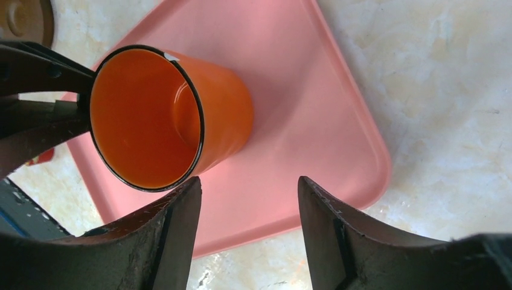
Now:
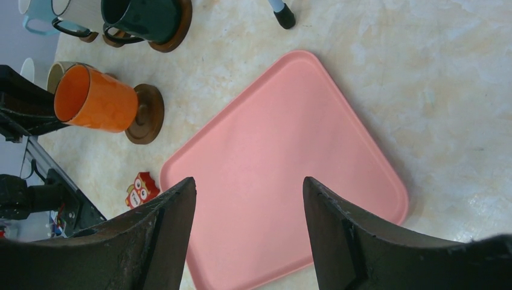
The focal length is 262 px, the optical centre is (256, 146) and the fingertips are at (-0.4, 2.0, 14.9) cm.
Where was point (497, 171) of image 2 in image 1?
[508, 144]
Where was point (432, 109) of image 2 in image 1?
[444, 48]
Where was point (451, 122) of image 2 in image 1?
[467, 70]
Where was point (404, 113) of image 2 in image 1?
[404, 50]
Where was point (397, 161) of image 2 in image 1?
[382, 119]
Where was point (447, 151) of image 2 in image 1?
[450, 111]
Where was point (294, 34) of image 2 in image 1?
out of view
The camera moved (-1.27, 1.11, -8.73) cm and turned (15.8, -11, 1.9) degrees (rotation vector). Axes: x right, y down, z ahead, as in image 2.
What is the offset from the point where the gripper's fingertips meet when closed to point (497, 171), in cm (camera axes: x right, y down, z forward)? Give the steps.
Match in image 1: (508, 144)
Lens distortion: small
With the camera's turn undone = (508, 144) rotated by (-15.8, 11, -1.9) degrees = (643, 215)
Parallax in x = 643 - 497 = 146 px
Pixels from centre = 643 - 256 = 387 px
Depth = (focal length * move right - pixels from centre * move ahead) / parallax = (262 * (-1.27) - 387 * (-8.73)) / 146 = (-332.74 - (-3378.51)) / 146 = 3045.77 / 146 = 20.9 cm
Right of the camera: about 19.6 cm
Down from the camera: about 2.0 cm
From the fingertips = (right, down, depth) - fingertips = (19.6, 2.0, 20.9) - (-0.4, 2.0, 14.9) = (20.0, 0.0, 6.0) cm
Between the fingers? no
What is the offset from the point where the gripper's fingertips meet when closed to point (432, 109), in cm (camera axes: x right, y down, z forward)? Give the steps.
Match in image 1: (444, 48)
Lens distortion: small
With the camera's turn undone = (444, 48) rotated by (-15.8, 11, -1.9) degrees = (512, 107)
Parallax in x = 512 - 432 = 80 px
Pixels from centre = 512 - 256 = 256 px
Depth = (focal length * move right - pixels from centre * move ahead) / parallax = (262 * (-1.27) - 256 * (-8.73)) / 80 = (-332.74 - (-2234.88)) / 80 = 1902.14 / 80 = 23.8 cm
Right of the camera: about 16.2 cm
Down from the camera: about -3.4 cm
From the fingertips = (right, down, depth) - fingertips = (16.2, -3.4, 23.8) - (-0.4, 2.0, 14.9) = (16.6, -5.4, 8.9) cm
Between the fingers? no
